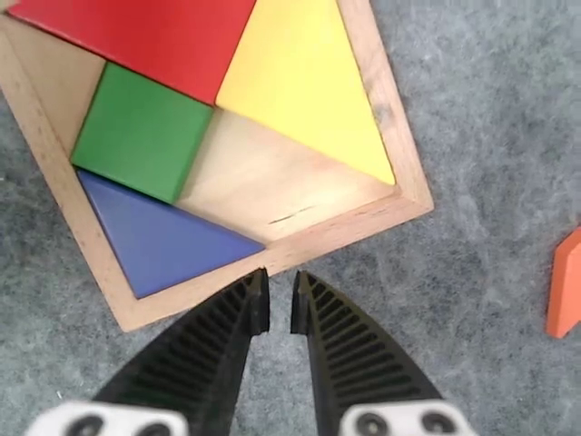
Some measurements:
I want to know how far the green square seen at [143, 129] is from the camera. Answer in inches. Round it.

Roughly 5 in.

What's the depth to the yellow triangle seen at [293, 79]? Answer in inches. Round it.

The depth is 5 in.

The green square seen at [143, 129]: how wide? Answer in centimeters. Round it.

roughly 4 cm

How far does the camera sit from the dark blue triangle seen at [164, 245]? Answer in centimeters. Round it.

The depth is 14 cm.

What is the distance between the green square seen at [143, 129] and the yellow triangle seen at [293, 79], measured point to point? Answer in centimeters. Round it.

About 5 cm, straight-line.

